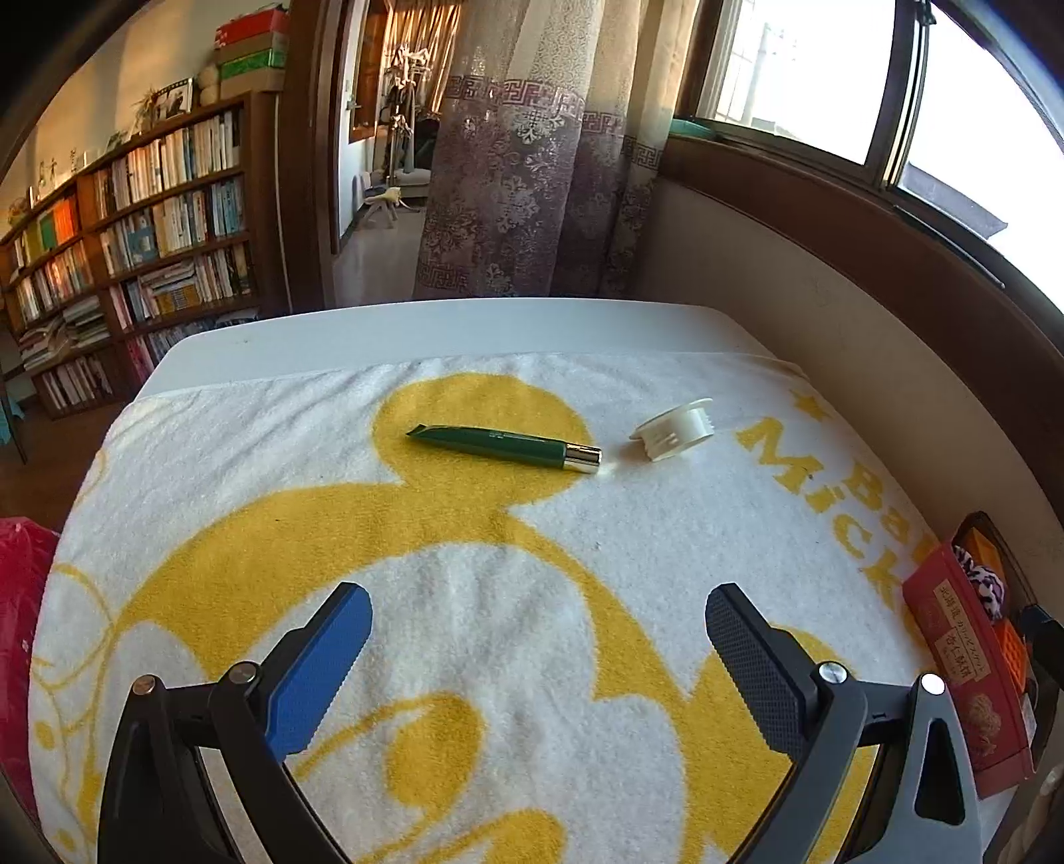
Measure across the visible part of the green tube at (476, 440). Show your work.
True size ≈ 12.7 cm
Opposite edges: (410, 430), (600, 461)
Size in pixels = √((600 − 410)² + (461 − 430)²) = 193 px
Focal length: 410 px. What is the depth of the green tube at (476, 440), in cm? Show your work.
Depth = focal length × true size ÷ size in pixels = 410 × 12.7 ÷ 193 = 27.0 cm
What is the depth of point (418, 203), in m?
3.050
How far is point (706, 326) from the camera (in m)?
0.492
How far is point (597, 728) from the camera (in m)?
0.156
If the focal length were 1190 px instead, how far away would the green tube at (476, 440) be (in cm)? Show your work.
Depth = focal length × true size ÷ size in pixels = 1190 × 12.7 ÷ 193 = 78.3 cm
